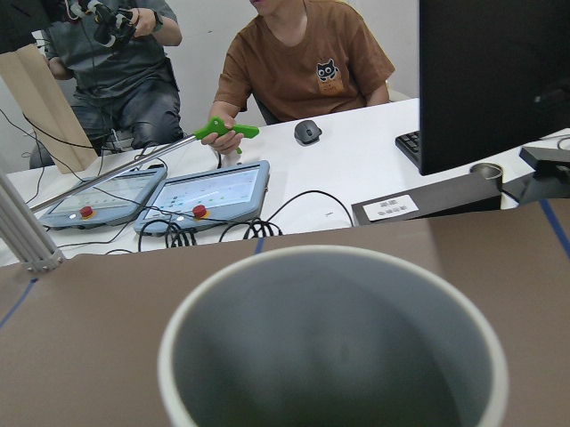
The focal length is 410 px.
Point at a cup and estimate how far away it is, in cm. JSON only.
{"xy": [419, 346], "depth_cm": 15.8}
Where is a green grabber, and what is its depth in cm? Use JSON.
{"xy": [216, 124], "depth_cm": 105.6}
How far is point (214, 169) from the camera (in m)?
1.05
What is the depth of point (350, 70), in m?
1.37
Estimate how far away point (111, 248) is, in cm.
93.9
